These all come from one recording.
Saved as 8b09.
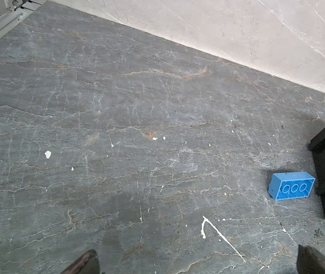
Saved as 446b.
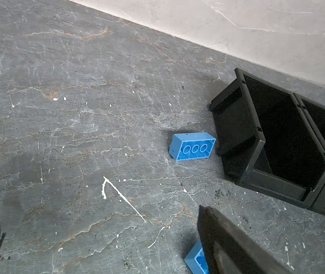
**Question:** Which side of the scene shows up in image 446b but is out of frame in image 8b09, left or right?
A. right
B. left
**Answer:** A

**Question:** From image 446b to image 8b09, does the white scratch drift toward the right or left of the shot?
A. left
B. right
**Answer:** B

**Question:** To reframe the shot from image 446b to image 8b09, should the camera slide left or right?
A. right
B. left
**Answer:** B

